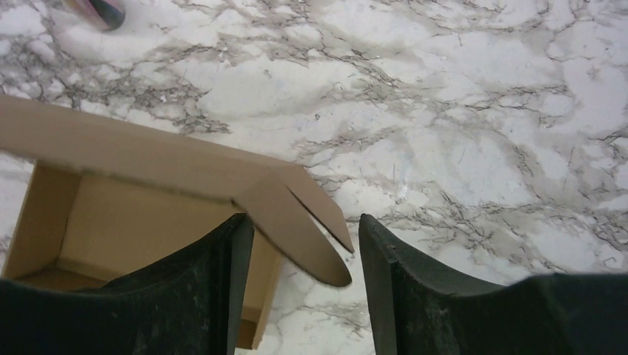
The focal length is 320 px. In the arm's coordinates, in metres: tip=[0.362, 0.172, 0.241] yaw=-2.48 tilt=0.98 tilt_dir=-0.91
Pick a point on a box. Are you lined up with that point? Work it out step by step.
Box: at (90, 228)
Spot straight below the gripper: (312, 216)
Error right in the picture ≈ -0.259 m
Error up in the picture ≈ -0.014 m
Picture right, in the arm's axes = (cos(yaw), sin(yaw)) = (cos(-2.48), sin(-2.48)) = (-0.789, -0.614)
Picture up, in the arm's axes = (-sin(yaw), cos(yaw)) = (0.614, -0.789)
Move = error right × picture right + error up × picture up = -0.259 × (-0.789, -0.614) + (-0.014) × (0.614, -0.789) = (0.196, 0.170) m
Goal = tip + move = (0.362, 0.172) + (0.196, 0.170) = (0.558, 0.342) m
Length of the move = √(0.196² + 0.170²) = 0.259 m
Lined up (within 0.02 m)? 0.259 ≥ 0.02, so no
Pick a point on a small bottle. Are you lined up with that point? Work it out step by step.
Small bottle: at (107, 14)
Spot straight below the gripper: (312, 216)
Error right in the picture ≈ -0.232 m
Error up in the picture ≈ 0.230 m
Picture right, in the arm's axes = (cos(yaw), sin(yaw)) = (cos(-2.48), sin(-2.48)) = (-0.789, -0.614)
Picture up, in the arm's axes = (-sin(yaw), cos(yaw)) = (0.614, -0.789)
Move = error right × picture right + error up × picture up = -0.232 × (-0.789, -0.614) + 0.230 × (0.614, -0.789) = (0.324, -0.039) m
Goal = tip + move = (0.362, 0.172) + (0.324, -0.039) = (0.686, 0.133) m
Length of the move = √(0.324² + (-0.039)²) = 0.326 m
Lined up (within 0.02 m)? 0.326 ≥ 0.02, so no
